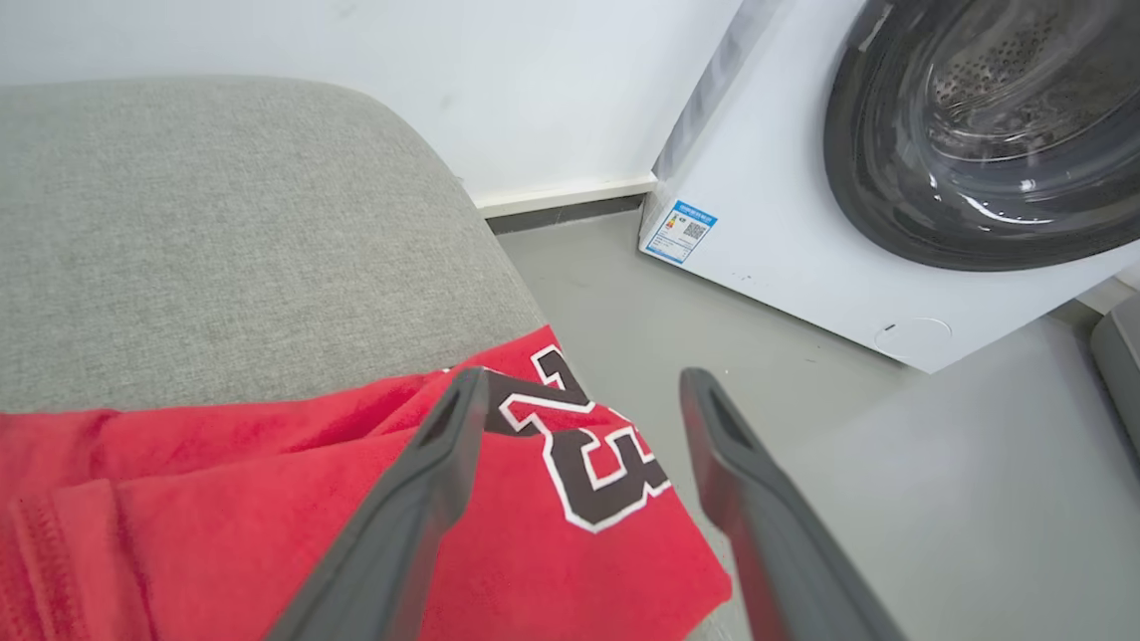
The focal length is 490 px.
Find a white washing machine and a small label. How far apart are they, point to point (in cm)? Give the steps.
White washing machine: pixel (789, 259), depth ≈ 75.2 cm
Small label: pixel (679, 230), depth ≈ 76.2 cm
Difference across the image ≈ 17.4 cm
Depth difference = 76.2 - 75.2 = 1.0 cm
Distance = √(difference across the image² + depth difference²) = √(17.4² + 1.0²) = 17.4 cm
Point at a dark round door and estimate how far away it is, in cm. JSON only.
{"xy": [1018, 120], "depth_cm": 53.8}
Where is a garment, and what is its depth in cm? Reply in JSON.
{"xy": [272, 537], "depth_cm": 12.5}
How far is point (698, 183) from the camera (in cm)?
69.8
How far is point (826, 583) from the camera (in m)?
0.061
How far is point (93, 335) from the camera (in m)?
0.161
